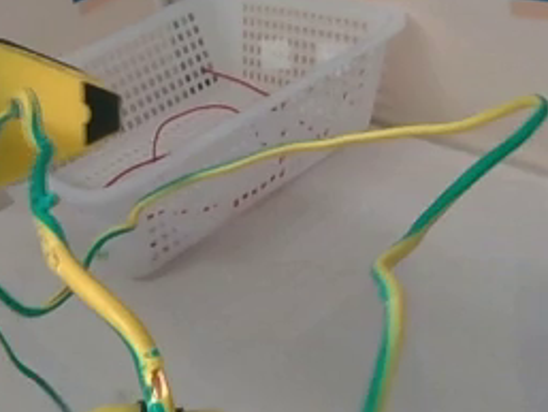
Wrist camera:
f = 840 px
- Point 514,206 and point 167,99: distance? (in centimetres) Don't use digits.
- thirty-seven centimetres
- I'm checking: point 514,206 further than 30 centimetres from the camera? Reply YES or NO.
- YES
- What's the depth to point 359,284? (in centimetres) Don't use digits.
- fifty-nine centimetres
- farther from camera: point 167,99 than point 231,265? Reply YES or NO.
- YES
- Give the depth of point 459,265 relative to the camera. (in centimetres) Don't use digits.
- sixty centimetres
